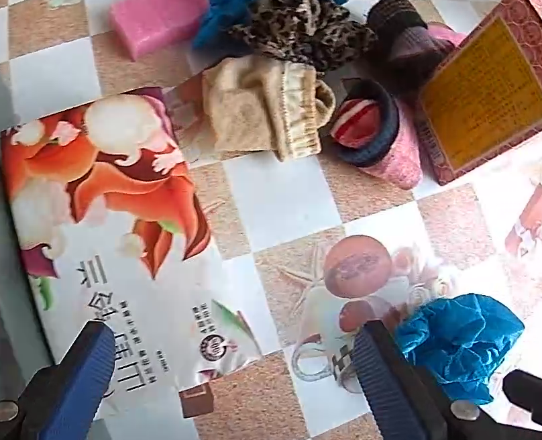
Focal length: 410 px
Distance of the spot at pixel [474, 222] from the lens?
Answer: Around 30.9 cm
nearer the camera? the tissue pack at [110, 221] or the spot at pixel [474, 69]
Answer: The tissue pack at [110, 221]
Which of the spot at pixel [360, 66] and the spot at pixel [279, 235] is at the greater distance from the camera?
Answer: The spot at pixel [360, 66]
